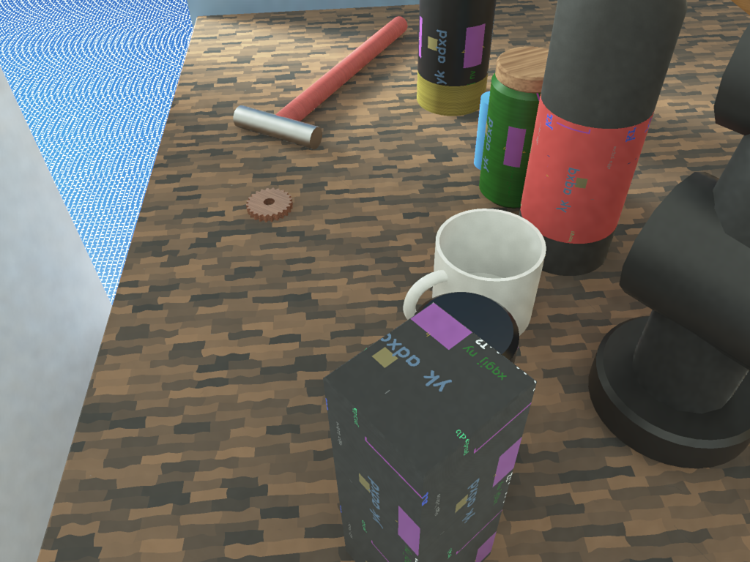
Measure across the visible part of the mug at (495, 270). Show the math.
Actual size ≈ 8.2 cm
Edges: (435, 262), (540, 277)
Size in the image = √((540 − 435)² + (277 − 262)²) = 106 px
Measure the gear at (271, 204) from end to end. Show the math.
Actual size ≈ 4.6 cm
Edges: (247, 208), (291, 201)
Size in the image = √((291 − 247)² + (208 − 201)²) = 45 px
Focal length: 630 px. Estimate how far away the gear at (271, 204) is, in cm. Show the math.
Distance = focal length × actual size / size in the image = 630 × 4.6 / 45 = 64.4 cm
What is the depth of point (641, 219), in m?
0.64
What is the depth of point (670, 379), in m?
0.42
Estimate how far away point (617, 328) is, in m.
0.49
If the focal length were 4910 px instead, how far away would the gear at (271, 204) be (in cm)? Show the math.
Distance = focal length × actual size / size in the image = 4910 × 4.6 / 45 = 501.9 cm
